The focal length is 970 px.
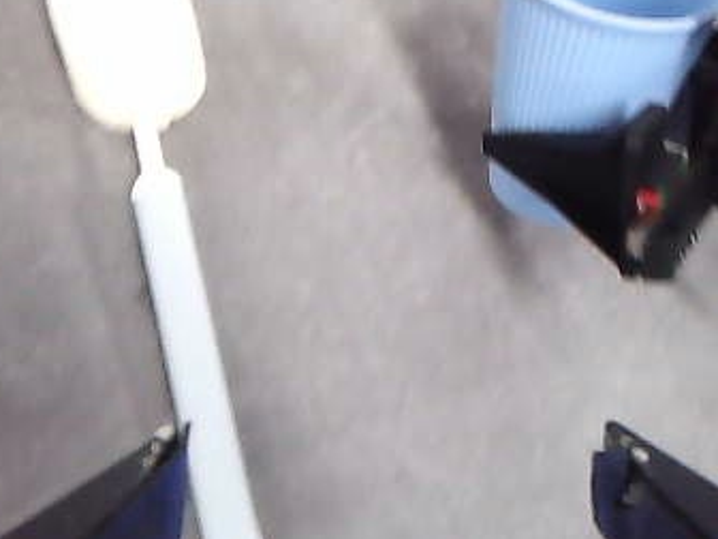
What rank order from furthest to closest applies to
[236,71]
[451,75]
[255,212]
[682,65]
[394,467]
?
1. [451,75]
2. [236,71]
3. [255,212]
4. [394,467]
5. [682,65]

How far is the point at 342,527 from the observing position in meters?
0.357

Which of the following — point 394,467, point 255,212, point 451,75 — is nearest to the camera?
point 394,467

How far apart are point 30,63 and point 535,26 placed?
216 mm

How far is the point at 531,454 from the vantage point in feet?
1.292

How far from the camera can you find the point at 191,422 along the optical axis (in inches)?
13.53

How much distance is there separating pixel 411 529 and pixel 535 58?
7.11 inches

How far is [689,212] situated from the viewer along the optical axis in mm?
338

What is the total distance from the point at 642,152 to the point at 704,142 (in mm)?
24

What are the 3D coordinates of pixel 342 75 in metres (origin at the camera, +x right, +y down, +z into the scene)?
(-0.008, -0.093, 0.467)

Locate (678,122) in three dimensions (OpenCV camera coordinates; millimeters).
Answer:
(114, -53, 344)

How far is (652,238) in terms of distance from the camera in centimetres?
33.7

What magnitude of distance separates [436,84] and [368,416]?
0.183m

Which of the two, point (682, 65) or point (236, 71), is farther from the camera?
point (236, 71)

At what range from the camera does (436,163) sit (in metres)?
0.456

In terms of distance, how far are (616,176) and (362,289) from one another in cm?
12.0

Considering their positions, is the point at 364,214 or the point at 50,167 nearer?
the point at 50,167

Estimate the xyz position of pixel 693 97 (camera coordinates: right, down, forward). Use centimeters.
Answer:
(12.1, -6.2, 34.8)

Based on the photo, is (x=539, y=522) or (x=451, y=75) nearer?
(x=539, y=522)

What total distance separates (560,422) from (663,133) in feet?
0.435

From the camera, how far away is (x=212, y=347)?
356 millimetres

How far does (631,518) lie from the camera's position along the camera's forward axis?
0.116 meters

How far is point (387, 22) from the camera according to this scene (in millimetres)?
493
